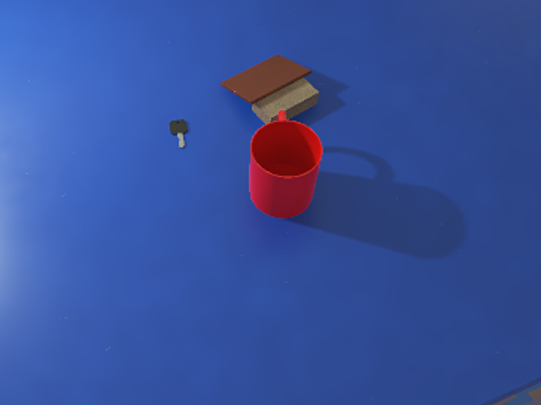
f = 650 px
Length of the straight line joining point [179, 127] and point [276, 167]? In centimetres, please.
15.3
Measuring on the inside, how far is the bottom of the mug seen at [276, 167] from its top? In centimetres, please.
9.0
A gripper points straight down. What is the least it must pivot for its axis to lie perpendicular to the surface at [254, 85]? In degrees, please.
22
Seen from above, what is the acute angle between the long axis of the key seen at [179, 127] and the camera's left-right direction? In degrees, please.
78
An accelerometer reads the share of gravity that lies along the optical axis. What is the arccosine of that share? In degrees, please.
32
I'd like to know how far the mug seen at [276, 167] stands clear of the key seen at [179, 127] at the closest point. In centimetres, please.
11.0
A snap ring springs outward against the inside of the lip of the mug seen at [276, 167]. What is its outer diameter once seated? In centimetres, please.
8.5
